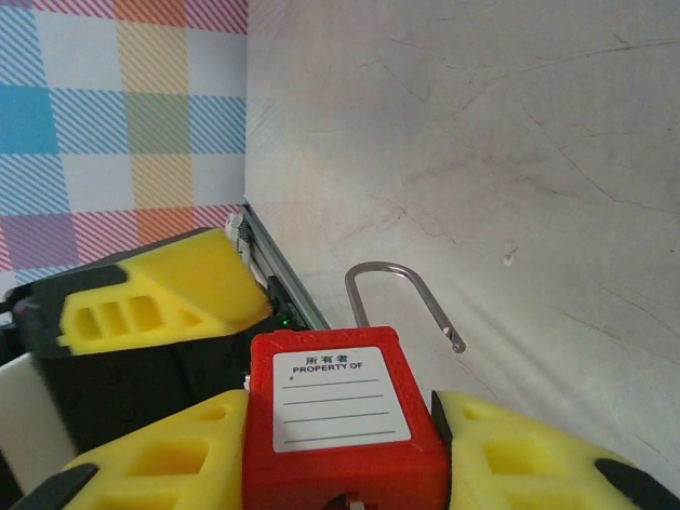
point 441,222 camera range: 0.24 m
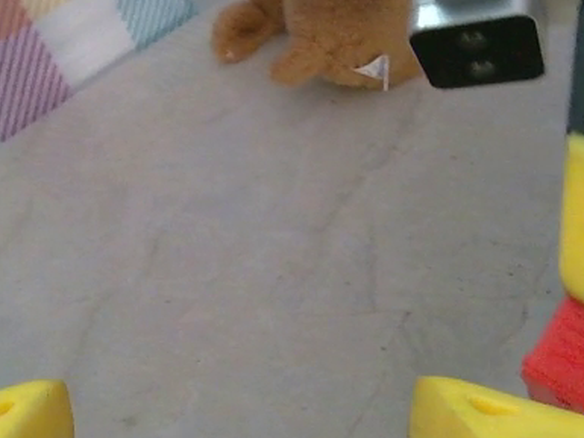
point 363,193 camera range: 0.38 m
